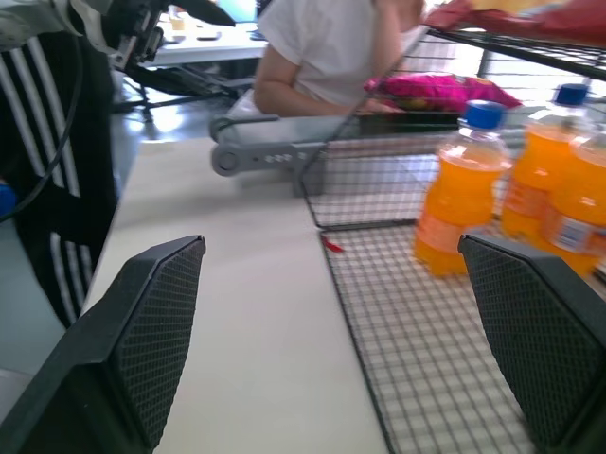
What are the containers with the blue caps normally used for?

They are bottles, normally used for holding a drink.

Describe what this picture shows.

Between two black gripper fingers, a pale tabletop and a black wire rack holding bottles of orange liquid with blue caps can be seen, with shiny packages nearby and a person in a white shirt in the background.

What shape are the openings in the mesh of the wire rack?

The openings in the wire mesh are small squares or rectangles.

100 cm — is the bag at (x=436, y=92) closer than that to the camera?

Yes.

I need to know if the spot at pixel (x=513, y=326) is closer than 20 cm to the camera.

Yes.

